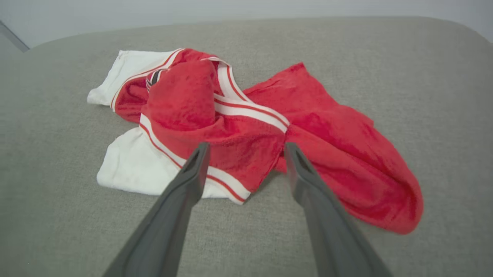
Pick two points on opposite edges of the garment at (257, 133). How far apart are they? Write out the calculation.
Actual size ≈ 30.4 cm
Edge pixels: (114, 111), (399, 156)
Apparent size = sqrt((399 - 114)^2 + (156 - 111)^2) = 289 px
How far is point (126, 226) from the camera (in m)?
0.18
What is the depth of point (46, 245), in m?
0.18
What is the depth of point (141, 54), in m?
0.33
